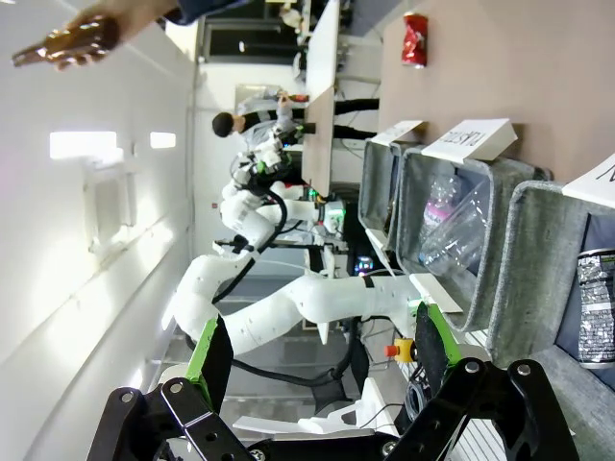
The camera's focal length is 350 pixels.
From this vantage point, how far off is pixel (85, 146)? 224.6 centimetres
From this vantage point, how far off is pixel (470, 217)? 54.5 centimetres
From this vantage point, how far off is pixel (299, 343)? 428.4 centimetres
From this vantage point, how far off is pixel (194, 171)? 537.0 centimetres
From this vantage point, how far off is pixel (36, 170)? 166.2 centimetres
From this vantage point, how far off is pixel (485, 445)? 60.7 centimetres
